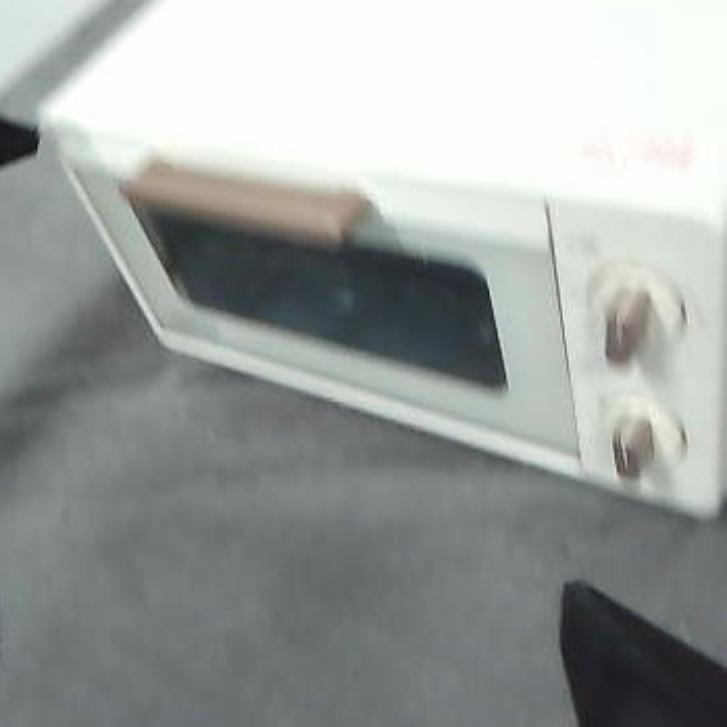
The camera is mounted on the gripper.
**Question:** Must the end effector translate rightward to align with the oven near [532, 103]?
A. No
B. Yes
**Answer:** B

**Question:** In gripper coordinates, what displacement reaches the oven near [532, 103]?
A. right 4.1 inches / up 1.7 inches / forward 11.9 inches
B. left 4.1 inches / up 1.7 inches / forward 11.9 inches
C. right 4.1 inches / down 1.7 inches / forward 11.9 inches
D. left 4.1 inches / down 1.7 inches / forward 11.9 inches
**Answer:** A

